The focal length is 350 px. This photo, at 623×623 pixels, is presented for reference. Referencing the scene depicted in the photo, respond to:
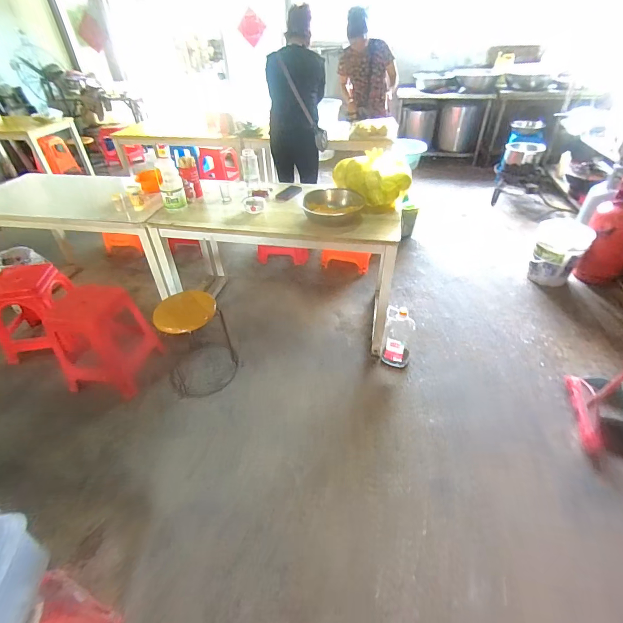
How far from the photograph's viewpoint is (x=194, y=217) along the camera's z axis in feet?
5.890

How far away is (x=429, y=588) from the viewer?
3.778 feet

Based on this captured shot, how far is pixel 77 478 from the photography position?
4.657 ft

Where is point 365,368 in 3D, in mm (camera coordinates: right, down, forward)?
(287, 306, 1882)

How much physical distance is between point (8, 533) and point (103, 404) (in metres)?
0.902

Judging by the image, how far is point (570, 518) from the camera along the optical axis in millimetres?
1293

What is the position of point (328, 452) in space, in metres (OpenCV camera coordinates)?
(0.072, 0.606, 1.512)

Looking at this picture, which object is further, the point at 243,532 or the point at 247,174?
the point at 247,174

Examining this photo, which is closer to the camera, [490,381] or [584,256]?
[490,381]

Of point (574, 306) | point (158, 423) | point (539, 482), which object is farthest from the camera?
point (574, 306)

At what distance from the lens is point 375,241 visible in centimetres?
148.2

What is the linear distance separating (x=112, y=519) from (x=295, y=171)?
2373 mm

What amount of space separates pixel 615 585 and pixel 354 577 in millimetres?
823

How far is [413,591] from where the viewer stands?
114.0 centimetres

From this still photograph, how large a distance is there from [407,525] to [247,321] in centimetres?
131.5

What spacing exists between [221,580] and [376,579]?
20.24 inches

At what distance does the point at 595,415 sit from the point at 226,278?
2.122m

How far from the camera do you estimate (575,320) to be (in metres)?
2.095

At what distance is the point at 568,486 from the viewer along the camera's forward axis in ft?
4.473

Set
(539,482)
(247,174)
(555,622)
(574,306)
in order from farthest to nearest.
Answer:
(574,306)
(247,174)
(539,482)
(555,622)

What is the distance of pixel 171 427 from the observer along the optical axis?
1.598m

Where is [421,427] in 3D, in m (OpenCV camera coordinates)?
(0.496, 0.523, 1.592)

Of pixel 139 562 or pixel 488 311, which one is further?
pixel 488 311
